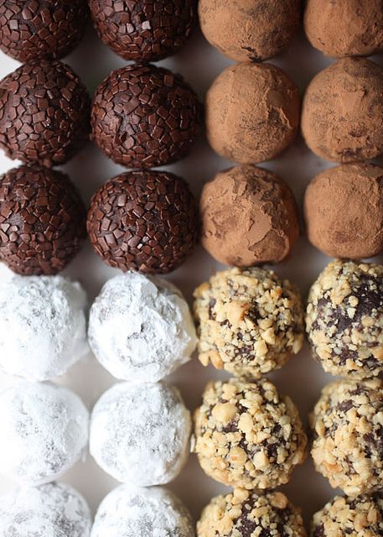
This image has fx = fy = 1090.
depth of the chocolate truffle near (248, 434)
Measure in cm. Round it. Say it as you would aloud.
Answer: twenty-nine centimetres
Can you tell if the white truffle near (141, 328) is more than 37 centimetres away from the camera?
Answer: no
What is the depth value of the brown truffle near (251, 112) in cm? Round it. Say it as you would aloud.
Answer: twenty-nine centimetres
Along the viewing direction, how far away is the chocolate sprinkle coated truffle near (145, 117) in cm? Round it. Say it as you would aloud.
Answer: twenty-nine centimetres
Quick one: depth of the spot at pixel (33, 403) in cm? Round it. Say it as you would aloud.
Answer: thirty centimetres
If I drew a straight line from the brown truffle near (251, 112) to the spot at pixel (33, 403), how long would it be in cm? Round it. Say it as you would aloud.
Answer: ten centimetres
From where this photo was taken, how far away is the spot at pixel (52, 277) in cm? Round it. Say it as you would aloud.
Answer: thirty centimetres
